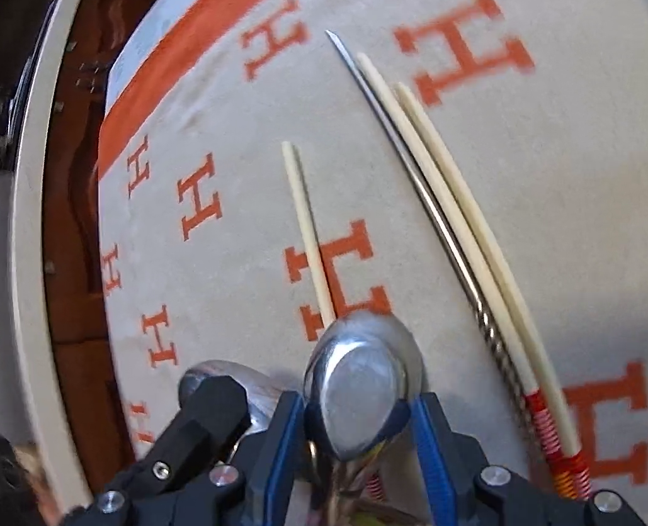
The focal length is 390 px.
Q1. Can you tell if pixel (373, 285) is more than 0.3 m away from the camera? True or false?
A1. False.

Q2. If I drew a straight line from pixel (287, 363) to pixel (118, 67), how long would it be? Tell me briefly.
A2. Around 0.43 m.

Q3. Please report the distance between the lens and pixel (496, 33). Tell me briefly.
A3. Roughly 0.11 m from the viewpoint.

Q4. Which lies at the greater depth: pixel (287, 363) or pixel (118, 67)? Answer in a sentence.
A4. Pixel (118, 67) is the farther one.

Q5. How far is pixel (279, 492) from me, looking through this camera? Tell me briefly.
A5. Roughly 0.08 m from the viewpoint.

Q6. Camera distance of pixel (133, 518)? Answer in a sentence.
A6. I'd estimate 0.06 m.

Q7. Along the viewing direction, how far away is pixel (320, 224)? Tell me briefly.
A7. 0.16 m, roughly.

Q8. Please determine how far apart pixel (133, 518) and pixel (373, 285) are. Answer in a sentence.
A8. The distance is about 0.11 m.

